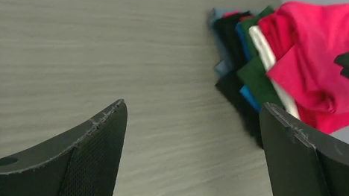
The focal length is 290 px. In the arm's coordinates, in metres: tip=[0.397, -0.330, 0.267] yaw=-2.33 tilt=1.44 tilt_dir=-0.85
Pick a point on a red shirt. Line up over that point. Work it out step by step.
Red shirt: at (321, 65)
Going straight down, the gripper lands at: (77, 184)
Gap right in the picture ≈ 0.280 m
Gap up in the picture ≈ 0.172 m
Picture right, in the arm's axes = (cos(yaw), sin(yaw)) = (cos(-2.33), sin(-2.33)) = (-0.688, -0.725)
Picture up, in the arm's axes = (-sin(yaw), cos(yaw)) = (0.725, -0.688)
Move = gap right × picture right + gap up × picture up = 0.280 × (-0.688, -0.725) + 0.172 × (0.725, -0.688) = (-0.068, -0.321) m
Goal = tip + move = (0.397, -0.330) + (-0.068, -0.321) = (0.329, -0.651) m
Distance to move = √((-0.068)² + (-0.321)²) = 0.328 m
Lined up before the move (within 0.02 m)? 0.328 ≥ 0.02, so no
